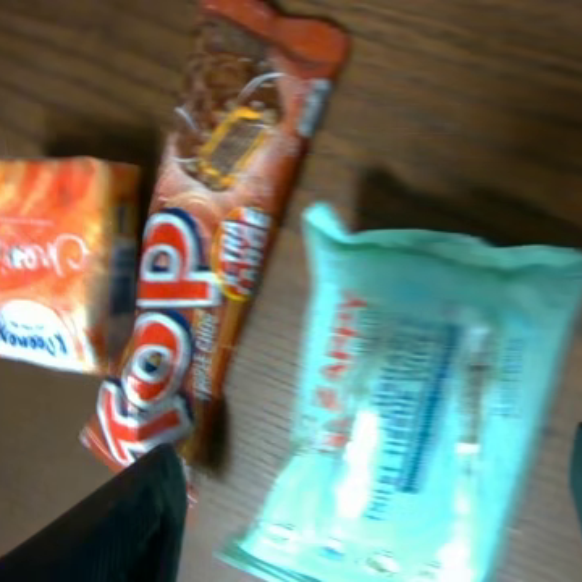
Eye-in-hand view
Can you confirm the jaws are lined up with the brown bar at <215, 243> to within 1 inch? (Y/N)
N.
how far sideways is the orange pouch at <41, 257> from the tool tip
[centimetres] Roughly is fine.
My estimate is 11 centimetres to the left.
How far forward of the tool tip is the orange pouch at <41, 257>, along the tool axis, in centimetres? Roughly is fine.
That'd be 9 centimetres.
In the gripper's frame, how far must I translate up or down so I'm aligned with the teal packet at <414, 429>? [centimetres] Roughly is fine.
Move the gripper 2 centimetres down.
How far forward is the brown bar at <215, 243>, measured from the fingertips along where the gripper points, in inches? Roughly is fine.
3 inches ahead.
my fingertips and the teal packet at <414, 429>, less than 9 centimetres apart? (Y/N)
Y.
